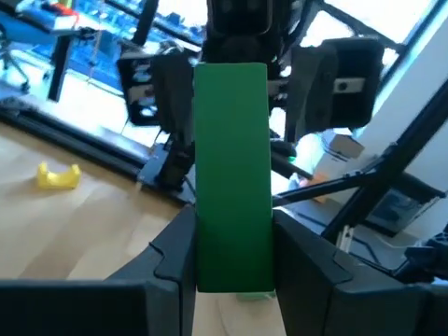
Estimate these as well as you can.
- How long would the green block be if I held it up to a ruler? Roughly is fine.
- Approx. 3 in.
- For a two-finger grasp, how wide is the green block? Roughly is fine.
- Approx. 1 in.
